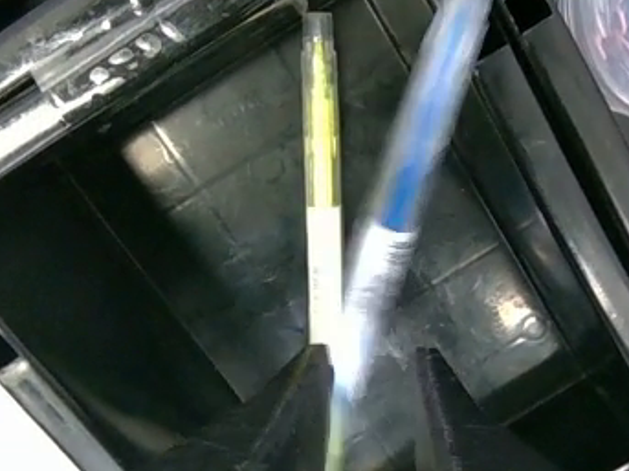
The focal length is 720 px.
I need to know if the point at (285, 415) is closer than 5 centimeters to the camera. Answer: Nope.
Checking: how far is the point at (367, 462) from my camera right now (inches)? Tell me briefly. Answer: The camera is separated from the point at (367, 462) by 9.3 inches.
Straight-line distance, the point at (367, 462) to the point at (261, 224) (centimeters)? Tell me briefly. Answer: distance from the point at (367, 462) to the point at (261, 224) is roughly 8.8 centimeters
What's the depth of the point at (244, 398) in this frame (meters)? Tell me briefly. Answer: Relative to the camera, the point at (244, 398) sits at a depth of 0.113 meters.
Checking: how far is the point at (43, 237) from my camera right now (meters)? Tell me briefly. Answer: The point at (43, 237) has a depth from the camera of 0.178 meters.
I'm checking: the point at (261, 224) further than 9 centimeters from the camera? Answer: Yep.
